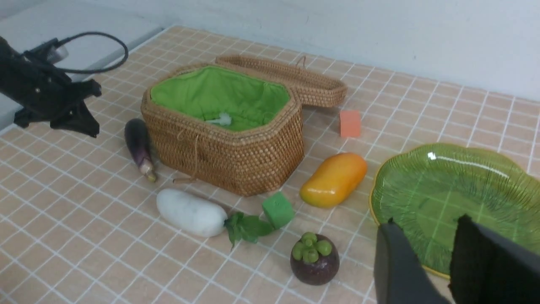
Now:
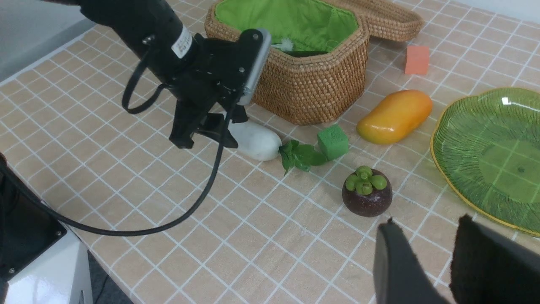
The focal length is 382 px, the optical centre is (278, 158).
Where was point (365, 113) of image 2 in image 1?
[307, 178]
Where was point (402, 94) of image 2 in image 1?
[338, 157]
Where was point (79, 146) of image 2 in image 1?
[11, 240]
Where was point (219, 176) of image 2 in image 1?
[163, 258]
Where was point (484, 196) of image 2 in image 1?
[426, 250]
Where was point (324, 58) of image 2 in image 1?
[263, 129]
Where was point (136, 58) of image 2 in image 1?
[76, 141]
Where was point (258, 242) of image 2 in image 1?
out of view
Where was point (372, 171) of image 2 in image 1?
[316, 237]
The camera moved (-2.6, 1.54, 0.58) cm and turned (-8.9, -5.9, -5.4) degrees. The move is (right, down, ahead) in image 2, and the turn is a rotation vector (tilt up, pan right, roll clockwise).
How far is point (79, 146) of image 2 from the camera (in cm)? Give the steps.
Match in image 1: (11, 240)
Lens distortion: small
Without the rotation = (11, 240) rotated by (8.9, 5.9, 5.4) degrees = (66, 155)
Shift in x = 66 - 79 = -13 px
Pixels from centre = 66 - 278 = -212 px
Depth = (focal length * move right - pixels from centre * move ahead) / shift = (382 * (-2.6) - (-212) * 0.58) / (-13) = (-993.2 - (-122.96)) / (-13) = -870.24 / (-13) = 66.9 cm
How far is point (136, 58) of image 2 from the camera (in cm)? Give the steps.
Match in image 1: (76, 141)
Lens distortion: small
Without the rotation = (76, 141) rotated by (8.9, 5.9, 5.4) degrees = (125, 66)
Shift in x = 125 - 136 = -11 px
Pixels from centre = 125 - 278 = -153 px
Depth = (focal length * move right - pixels from centre * move ahead) / shift = (382 * (-2.6) - (-153) * 0.58) / (-11) = (-993.2 - (-88.74)) / (-11) = -904.46 / (-11) = 82.2 cm
